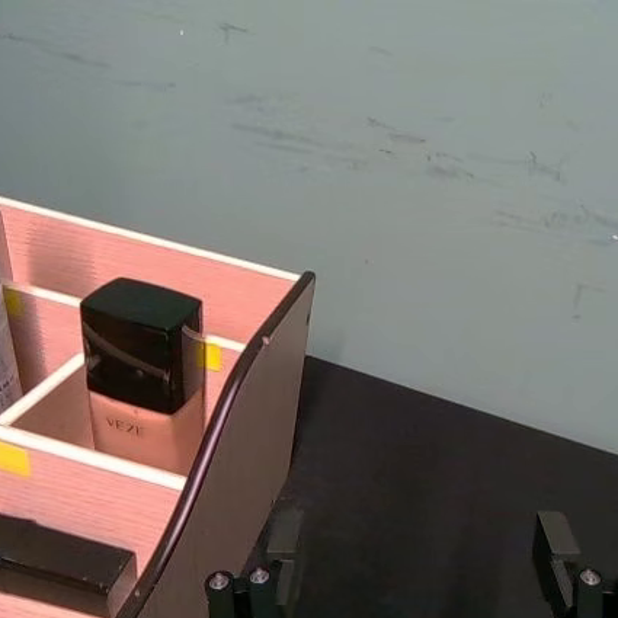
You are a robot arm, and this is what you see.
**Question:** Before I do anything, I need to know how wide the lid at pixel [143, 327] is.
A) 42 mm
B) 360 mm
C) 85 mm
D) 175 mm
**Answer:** A

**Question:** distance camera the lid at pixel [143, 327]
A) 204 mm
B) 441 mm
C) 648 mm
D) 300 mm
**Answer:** A

